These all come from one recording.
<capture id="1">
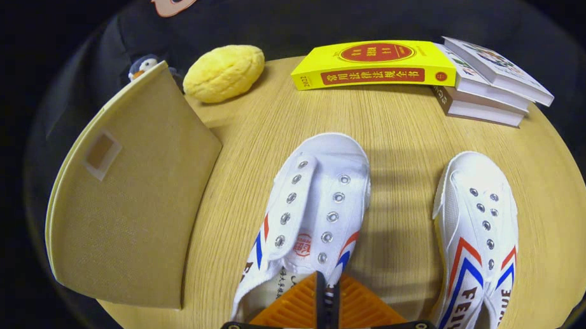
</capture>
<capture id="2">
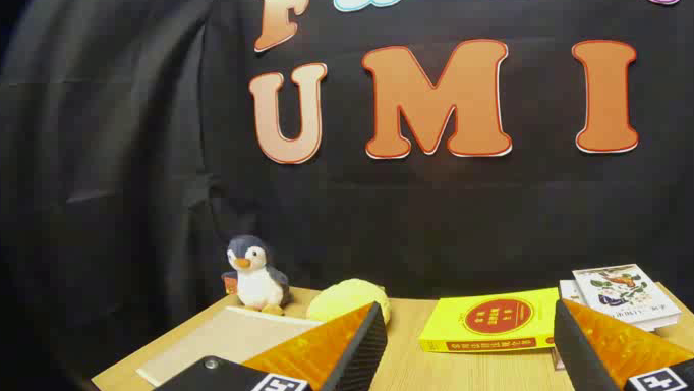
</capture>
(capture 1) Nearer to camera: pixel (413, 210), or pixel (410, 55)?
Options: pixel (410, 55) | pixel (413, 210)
pixel (413, 210)
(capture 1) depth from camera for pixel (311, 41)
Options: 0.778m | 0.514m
0.514m
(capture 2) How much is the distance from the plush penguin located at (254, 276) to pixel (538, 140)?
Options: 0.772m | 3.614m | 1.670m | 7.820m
0.772m
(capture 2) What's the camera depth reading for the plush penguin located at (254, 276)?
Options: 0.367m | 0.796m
0.796m
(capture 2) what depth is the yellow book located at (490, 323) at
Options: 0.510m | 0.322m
0.510m
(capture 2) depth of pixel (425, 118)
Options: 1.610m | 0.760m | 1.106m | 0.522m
0.760m
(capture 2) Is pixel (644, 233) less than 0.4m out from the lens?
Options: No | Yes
No
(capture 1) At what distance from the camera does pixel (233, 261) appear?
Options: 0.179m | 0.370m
0.179m
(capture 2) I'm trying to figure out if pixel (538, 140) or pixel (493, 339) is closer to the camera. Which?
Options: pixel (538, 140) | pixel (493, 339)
pixel (493, 339)
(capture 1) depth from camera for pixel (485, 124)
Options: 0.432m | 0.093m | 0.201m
0.201m
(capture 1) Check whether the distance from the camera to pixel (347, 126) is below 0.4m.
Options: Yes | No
Yes
